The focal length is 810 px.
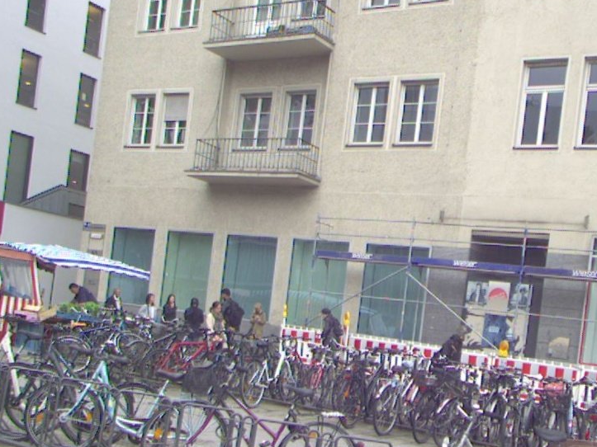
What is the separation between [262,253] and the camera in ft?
85.0

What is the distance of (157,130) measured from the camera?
95.2 feet

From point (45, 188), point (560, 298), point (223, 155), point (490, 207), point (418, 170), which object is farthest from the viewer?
point (45, 188)

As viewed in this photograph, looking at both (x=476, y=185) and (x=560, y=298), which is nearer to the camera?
(x=560, y=298)

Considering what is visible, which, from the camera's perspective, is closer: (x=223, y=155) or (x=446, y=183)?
(x=446, y=183)

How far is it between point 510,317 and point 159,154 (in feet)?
45.4

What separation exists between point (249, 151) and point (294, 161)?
1894mm

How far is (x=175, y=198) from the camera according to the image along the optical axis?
28.0 m

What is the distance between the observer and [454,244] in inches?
854

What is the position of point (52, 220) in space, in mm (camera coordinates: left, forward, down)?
(9971, 34786, -13)

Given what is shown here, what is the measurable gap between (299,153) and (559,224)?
7.83 m

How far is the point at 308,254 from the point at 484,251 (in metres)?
5.41

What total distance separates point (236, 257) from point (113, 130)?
23.6ft

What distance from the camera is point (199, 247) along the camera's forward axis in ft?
133

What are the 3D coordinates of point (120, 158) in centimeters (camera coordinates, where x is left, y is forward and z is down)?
(614, 2987, -209)

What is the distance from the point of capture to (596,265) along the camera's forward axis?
19432 millimetres

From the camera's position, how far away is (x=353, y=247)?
23520 millimetres

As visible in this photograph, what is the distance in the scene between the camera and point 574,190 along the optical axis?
20.0m

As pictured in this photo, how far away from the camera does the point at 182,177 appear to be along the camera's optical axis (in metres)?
28.0

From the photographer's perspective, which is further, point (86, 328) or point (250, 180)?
point (250, 180)

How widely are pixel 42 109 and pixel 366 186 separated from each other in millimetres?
21461

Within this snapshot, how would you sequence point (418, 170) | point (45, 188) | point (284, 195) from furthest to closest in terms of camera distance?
1. point (45, 188)
2. point (284, 195)
3. point (418, 170)

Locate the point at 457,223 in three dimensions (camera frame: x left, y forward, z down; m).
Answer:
(-4.27, 21.75, 0.01)
